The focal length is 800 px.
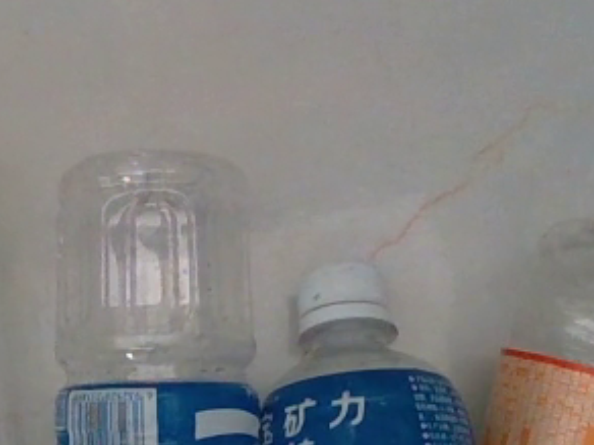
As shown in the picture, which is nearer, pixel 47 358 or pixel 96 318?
pixel 96 318

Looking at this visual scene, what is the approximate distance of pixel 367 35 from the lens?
33.0 cm

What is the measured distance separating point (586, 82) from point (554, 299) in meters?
0.11

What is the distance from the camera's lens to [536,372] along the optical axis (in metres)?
0.26

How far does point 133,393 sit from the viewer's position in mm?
221

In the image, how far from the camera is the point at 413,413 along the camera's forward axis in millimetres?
234

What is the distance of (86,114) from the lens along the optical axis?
30.9 centimetres

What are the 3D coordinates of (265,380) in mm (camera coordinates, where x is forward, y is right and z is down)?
(288, -12, 57)

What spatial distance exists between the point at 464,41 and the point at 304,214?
98mm

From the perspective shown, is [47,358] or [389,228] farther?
[389,228]

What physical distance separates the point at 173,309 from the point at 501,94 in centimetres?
16.6

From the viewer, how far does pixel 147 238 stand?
23.8 cm

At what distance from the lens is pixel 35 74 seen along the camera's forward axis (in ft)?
1.02

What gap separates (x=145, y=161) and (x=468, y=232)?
0.13 metres

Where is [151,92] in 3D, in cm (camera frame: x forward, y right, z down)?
(31.4, -5.8, -5.2)

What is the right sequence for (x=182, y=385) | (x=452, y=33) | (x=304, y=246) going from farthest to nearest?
1. (x=452, y=33)
2. (x=304, y=246)
3. (x=182, y=385)

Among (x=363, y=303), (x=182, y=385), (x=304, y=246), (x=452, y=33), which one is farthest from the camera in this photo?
(x=452, y=33)

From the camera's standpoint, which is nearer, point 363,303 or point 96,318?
point 96,318

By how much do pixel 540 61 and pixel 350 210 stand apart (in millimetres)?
98

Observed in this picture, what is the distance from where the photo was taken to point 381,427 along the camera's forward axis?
230 millimetres

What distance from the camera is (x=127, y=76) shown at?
1.033 ft

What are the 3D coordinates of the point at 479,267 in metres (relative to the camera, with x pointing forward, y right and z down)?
(0.308, 0.065, 0.016)

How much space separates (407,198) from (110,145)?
11.5 cm
